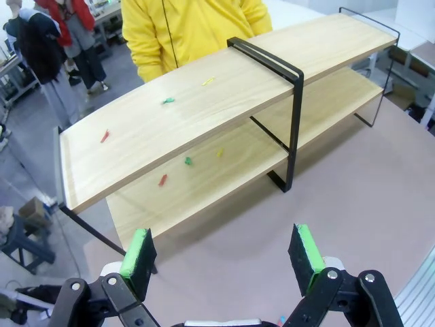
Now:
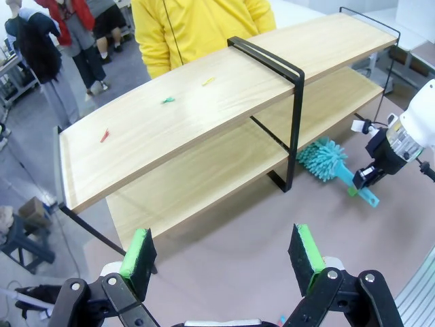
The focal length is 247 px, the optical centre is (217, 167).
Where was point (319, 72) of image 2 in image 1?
[318, 72]
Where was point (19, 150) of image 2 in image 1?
[19, 151]
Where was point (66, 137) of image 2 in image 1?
[67, 138]
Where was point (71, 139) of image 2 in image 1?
[72, 140]
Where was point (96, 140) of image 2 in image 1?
[97, 141]
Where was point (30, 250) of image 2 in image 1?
[30, 250]
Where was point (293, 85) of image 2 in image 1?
[292, 85]
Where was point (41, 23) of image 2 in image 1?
[42, 23]
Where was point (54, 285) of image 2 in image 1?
[54, 285]
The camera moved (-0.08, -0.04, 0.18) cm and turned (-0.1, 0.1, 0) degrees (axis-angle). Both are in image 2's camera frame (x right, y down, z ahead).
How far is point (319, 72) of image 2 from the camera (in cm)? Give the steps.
Match in image 1: (318, 72)
Lens distortion: too large to triangulate
Depth: about 39.2 cm
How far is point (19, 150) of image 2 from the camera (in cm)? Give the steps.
Match in image 1: (19, 151)
Lens distortion: too large to triangulate
Depth: about 249.9 cm
